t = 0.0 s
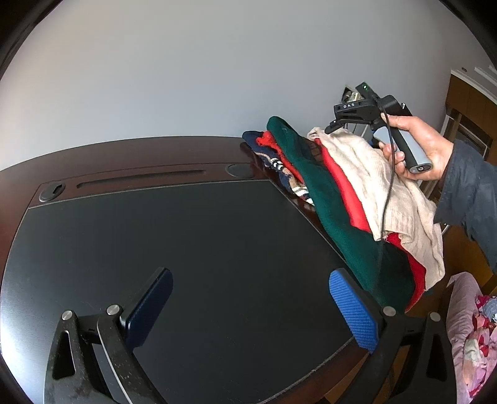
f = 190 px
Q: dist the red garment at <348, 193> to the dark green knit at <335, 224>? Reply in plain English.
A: A straight line from the red garment at <348, 193> to the dark green knit at <335, 224> would be 2.5 inches long.
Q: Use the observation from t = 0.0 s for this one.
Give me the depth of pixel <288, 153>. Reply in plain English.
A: The depth of pixel <288, 153> is 15.6 inches.
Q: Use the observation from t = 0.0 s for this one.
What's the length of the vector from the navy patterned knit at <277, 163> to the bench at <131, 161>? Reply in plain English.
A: Going straight from the navy patterned knit at <277, 163> to the bench at <131, 161> covers 11.3 inches.
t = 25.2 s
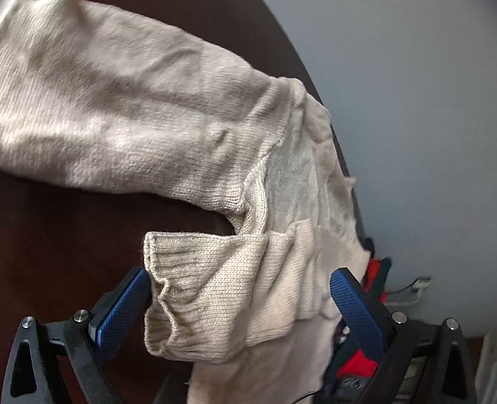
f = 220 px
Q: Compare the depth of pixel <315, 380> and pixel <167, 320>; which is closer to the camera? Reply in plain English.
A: Between pixel <167, 320> and pixel <315, 380>, the nearer to the camera turns out to be pixel <167, 320>.
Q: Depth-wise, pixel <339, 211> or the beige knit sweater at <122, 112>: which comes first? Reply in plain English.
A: Checking pixel <339, 211> against the beige knit sweater at <122, 112>, the one with less depth is the beige knit sweater at <122, 112>.
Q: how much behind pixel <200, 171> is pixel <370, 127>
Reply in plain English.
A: The range offset of pixel <370, 127> beyond pixel <200, 171> is 9.9 inches.
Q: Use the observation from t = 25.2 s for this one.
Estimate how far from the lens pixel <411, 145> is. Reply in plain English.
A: The distance between the lens and pixel <411, 145> is 14.8 inches.
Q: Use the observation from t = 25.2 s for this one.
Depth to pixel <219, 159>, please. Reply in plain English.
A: Looking through the camera, pixel <219, 159> is about 6.2 inches away.
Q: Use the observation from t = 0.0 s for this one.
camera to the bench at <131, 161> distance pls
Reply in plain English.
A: The range from the camera to the bench at <131, 161> is 10.8 inches.
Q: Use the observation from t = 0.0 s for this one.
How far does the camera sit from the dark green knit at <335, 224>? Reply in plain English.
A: Measured from the camera, the dark green knit at <335, 224> is 10.7 inches away.
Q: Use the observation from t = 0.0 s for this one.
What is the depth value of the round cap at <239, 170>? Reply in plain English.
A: The distance from the camera to the round cap at <239, 170> is 14.5 inches.
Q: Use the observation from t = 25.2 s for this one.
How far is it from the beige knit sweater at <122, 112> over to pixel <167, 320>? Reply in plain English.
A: The actual distance between the beige knit sweater at <122, 112> and pixel <167, 320> is close to 5.0 inches.
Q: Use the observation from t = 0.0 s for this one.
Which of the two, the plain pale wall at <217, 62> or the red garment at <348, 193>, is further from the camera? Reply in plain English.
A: Between the plain pale wall at <217, 62> and the red garment at <348, 193>, the object deeper in the scene is the plain pale wall.
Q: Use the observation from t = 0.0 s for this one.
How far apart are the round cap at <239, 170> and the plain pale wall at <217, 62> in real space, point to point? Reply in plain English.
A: Measured in 3D, the distance from the round cap at <239, 170> to the plain pale wall at <217, 62> is 12.6 inches.
